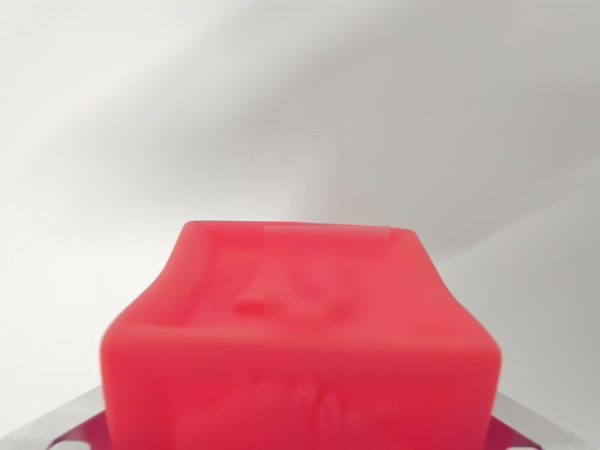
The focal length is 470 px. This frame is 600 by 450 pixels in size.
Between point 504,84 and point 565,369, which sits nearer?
point 504,84

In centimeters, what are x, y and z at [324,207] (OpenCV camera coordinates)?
(0.6, -0.7, 17.3)

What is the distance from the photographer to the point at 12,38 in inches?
6.17

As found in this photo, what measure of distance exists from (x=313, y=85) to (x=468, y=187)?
0.066 metres

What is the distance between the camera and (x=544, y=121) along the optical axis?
0.538ft

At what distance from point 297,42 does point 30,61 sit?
8.9 centimetres

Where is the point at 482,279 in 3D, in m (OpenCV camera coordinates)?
(0.067, 0.020, 0.181)

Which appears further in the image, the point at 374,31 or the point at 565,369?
the point at 565,369

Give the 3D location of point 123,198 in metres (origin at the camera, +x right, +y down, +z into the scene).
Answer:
(-0.067, -0.010, 0.172)

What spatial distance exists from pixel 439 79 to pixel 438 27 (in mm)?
16

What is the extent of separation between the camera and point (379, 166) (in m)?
0.169

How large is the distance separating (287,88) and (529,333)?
0.434 feet

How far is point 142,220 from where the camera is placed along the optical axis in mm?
175

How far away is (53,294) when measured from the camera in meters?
0.184

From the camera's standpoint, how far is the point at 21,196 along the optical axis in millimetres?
172

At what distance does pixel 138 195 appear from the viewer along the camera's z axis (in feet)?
0.564

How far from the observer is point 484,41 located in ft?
0.514

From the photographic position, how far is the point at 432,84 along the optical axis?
161 mm

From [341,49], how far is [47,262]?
0.133m

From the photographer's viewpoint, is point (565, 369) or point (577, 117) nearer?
point (577, 117)

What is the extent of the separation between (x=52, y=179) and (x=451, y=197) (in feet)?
0.469
